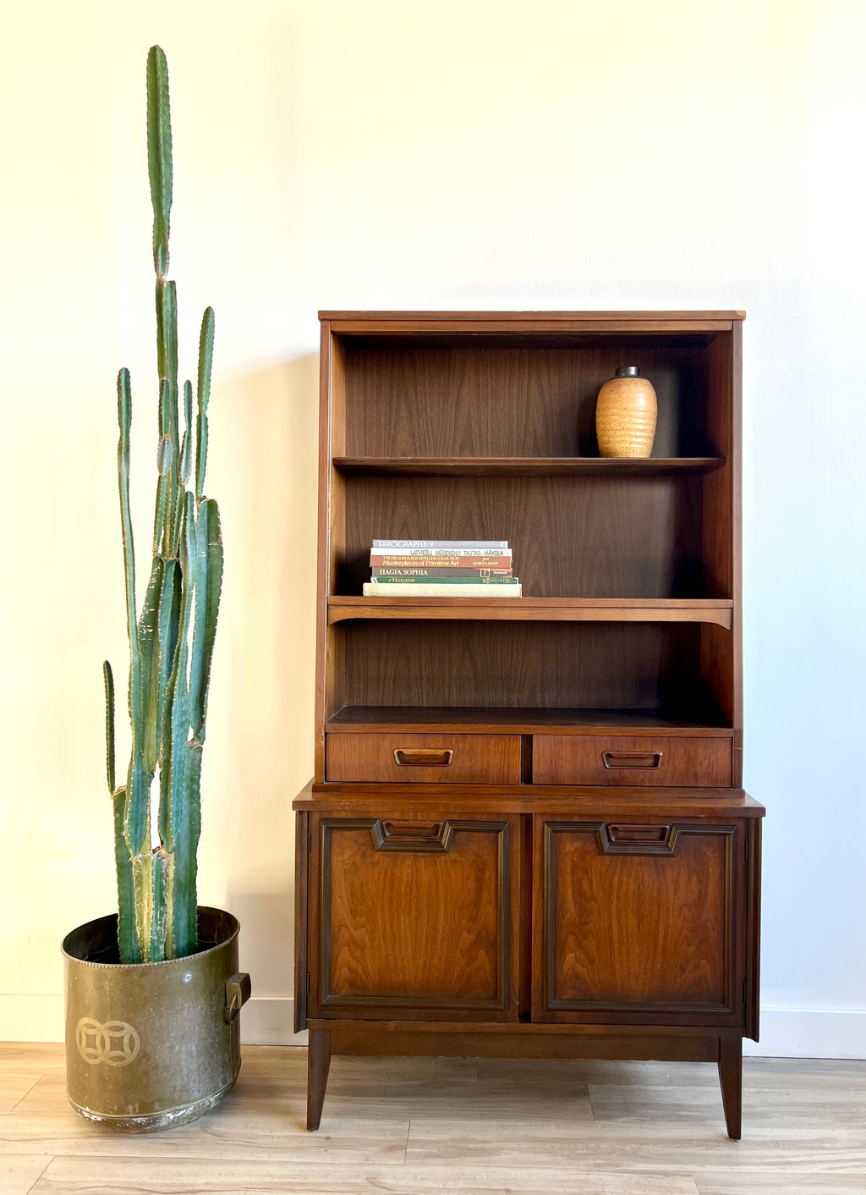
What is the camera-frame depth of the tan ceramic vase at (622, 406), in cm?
195.6
